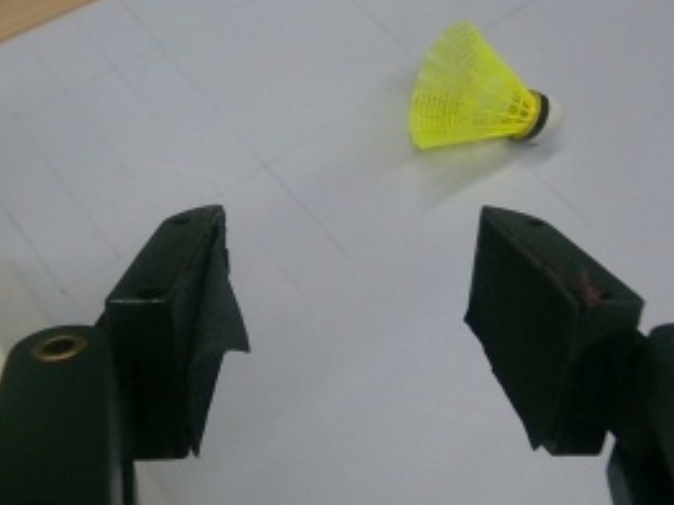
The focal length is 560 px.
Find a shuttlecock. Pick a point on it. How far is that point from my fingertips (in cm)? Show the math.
Where the fingertips would meet: pixel (347, 263), depth ~ 10.8 cm
Shuttlecock: pixel (475, 103), depth ~ 29.1 cm
Ahead = object depth - fingertip depth = 29.1 - 10.8 = 18.3 cm
Right of the fingertips ~ 7.5 cm
Down from the fingertips ~ -9.2 cm
Distance = sqrt(ahead**2 + right**2 + down**2) = sqrt(18.3**2 + 7.5**2 + (-9.2)**2) = 21.8 cm
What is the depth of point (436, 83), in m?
0.309
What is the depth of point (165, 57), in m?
0.320
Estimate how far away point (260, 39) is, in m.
0.332
